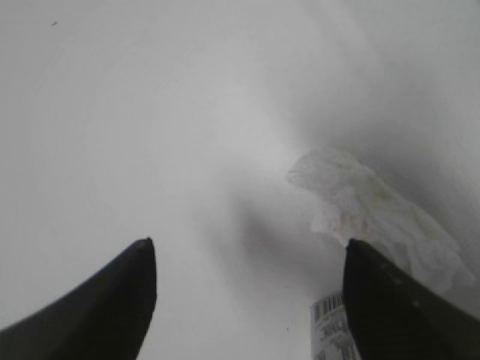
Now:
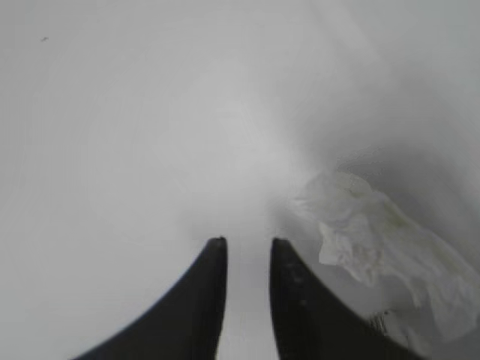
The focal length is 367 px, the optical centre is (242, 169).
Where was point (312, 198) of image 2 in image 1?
[304, 171]
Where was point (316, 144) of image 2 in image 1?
[308, 123]
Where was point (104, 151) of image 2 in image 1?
[109, 129]
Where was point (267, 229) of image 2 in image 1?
[262, 203]
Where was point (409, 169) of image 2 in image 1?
[394, 146]
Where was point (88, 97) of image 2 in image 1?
[94, 79]
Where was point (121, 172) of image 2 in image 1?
[126, 150]
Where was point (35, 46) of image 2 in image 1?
[43, 30]
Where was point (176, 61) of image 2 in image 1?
[178, 44]
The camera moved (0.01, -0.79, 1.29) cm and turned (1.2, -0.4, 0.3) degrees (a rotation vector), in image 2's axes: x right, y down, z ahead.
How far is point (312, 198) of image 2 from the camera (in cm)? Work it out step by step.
In image 1: (304, 171)
Lens distortion: small
Corrected for the turn = (304, 171) rotated by (-1.2, 0.4, -0.3) degrees = (307, 178)
Parallax in y = 178 - 198 = -20 px
Pixels from centre = 178 - 169 = 9 px
Depth = (focal length * move down - pixels from centre * move ahead) / parallax = (367 * (-0.79) - 9 * 1.29) / (-20) = (-289.93 - 11.61) / (-20) = -301.54 / (-20) = 15.1 cm
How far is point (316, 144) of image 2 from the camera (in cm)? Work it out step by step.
In image 1: (308, 123)
Lens distortion: small
Corrected for the turn = (308, 123) rotated by (-1.2, 0.4, -0.3) degrees = (310, 130)
Parallax in y = 130 - 144 = -14 px
Pixels from centre = 130 - 169 = -39 px
Depth = (focal length * move down - pixels from centre * move ahead) / parallax = (367 * (-0.79) - (-39) * 1.29) / (-14) = (-289.93 - (-50.31)) / (-14) = -239.62 / (-14) = 17.1 cm
